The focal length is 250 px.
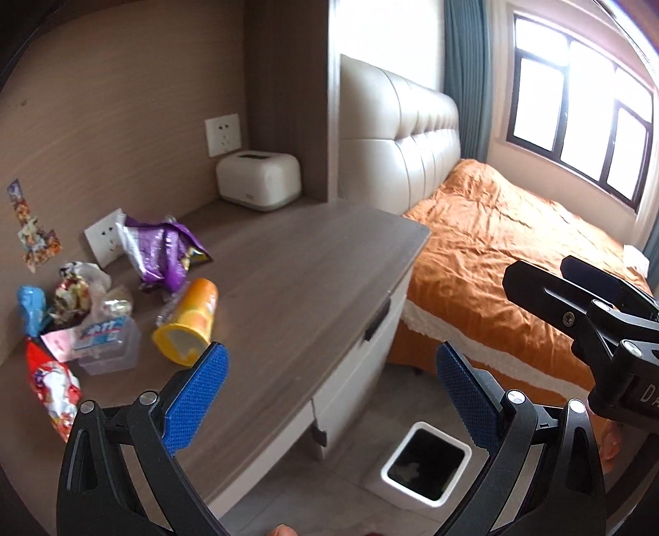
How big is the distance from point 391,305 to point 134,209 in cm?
51.4

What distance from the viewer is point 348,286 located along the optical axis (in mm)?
307

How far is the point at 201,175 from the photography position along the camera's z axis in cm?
46.0

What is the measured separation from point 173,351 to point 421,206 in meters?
0.994

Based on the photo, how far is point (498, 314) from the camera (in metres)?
0.631

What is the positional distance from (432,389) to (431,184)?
3.105ft

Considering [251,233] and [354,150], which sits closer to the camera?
[251,233]

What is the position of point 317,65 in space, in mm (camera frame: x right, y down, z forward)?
(-22, -365, 329)

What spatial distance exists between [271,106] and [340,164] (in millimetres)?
271

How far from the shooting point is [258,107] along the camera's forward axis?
17.72 inches

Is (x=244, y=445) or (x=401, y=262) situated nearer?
(x=244, y=445)

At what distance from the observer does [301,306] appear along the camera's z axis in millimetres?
281

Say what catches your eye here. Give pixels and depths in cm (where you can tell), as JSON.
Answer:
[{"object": "yellow tube", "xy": [191, 322], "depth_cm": 19.8}, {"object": "desk", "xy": [312, 268], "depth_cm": 33.2}, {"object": "blue wrapper", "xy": [30, 305]}, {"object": "purple snack bag", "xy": [161, 251], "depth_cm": 26.0}, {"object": "red wrapper", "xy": [51, 383]}, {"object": "white bin", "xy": [395, 458], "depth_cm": 52.9}]

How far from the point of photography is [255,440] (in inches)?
6.54

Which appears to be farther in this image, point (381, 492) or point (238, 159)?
point (381, 492)

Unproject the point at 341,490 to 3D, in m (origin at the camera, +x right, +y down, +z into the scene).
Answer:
(0.040, 0.763, 0.663)

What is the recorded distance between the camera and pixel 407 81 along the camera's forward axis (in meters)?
0.786

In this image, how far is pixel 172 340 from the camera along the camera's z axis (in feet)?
0.635
